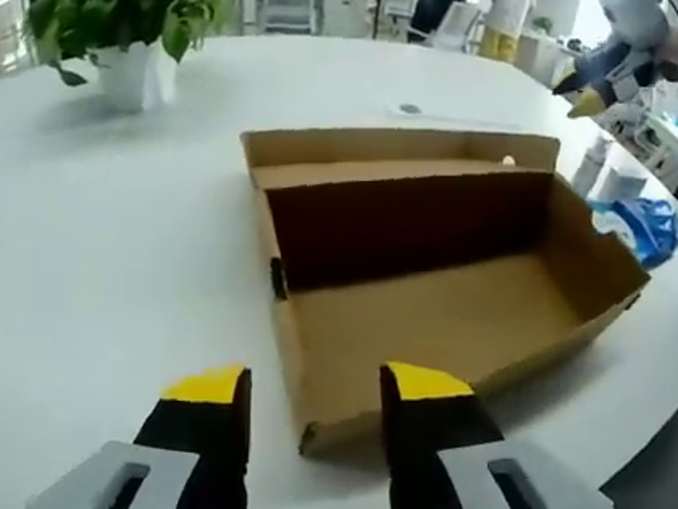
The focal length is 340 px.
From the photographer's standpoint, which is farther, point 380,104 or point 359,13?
point 359,13

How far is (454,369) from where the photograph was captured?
0.237 metres

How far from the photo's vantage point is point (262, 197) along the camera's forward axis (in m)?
0.212

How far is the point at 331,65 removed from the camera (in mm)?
699

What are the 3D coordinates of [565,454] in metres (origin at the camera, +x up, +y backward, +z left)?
(-0.162, -0.188, -0.178)

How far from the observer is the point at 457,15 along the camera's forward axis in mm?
2010

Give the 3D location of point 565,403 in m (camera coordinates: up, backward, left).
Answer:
(-0.130, -0.220, -0.190)

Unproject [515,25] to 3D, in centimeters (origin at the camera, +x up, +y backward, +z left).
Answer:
(178.8, -202.2, -148.1)

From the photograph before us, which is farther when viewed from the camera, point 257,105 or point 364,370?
point 257,105

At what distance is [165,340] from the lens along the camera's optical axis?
0.740 ft

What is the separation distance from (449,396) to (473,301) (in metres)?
0.210

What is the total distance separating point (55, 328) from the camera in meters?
0.206

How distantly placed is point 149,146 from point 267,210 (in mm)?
309

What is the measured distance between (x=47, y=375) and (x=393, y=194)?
308 millimetres

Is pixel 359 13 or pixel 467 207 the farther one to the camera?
pixel 359 13

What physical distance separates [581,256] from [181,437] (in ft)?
1.129

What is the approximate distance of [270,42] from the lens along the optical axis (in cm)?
82.3

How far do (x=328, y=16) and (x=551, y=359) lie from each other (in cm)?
316.7

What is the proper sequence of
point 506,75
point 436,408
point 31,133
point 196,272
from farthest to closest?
point 506,75
point 31,133
point 196,272
point 436,408

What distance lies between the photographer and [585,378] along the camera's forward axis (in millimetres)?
234

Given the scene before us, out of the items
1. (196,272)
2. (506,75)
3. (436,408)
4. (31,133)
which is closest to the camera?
(436,408)

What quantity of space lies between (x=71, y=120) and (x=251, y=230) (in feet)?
1.524

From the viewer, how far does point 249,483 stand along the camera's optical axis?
0.169 meters
